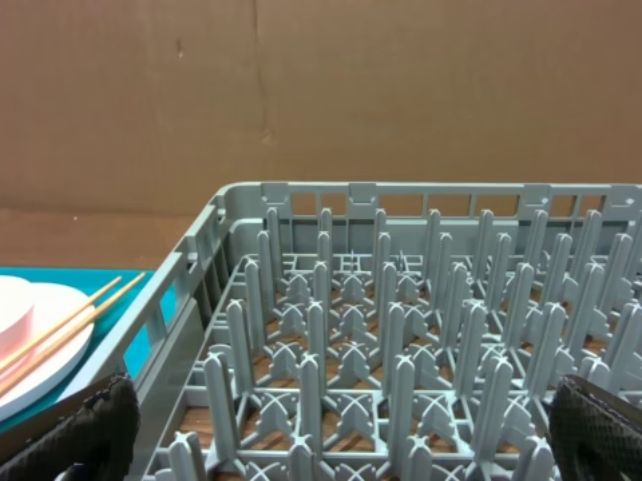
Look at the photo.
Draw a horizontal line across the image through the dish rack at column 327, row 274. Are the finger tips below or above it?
below
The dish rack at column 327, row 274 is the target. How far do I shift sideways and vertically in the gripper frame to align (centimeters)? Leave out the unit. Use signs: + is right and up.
-1.5, -11.7
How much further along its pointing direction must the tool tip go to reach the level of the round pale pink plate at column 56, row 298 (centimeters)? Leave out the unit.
26.4
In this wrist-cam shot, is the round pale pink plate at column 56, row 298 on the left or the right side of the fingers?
left
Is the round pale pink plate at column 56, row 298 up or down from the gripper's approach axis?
down
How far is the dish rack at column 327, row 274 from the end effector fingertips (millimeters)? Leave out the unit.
289
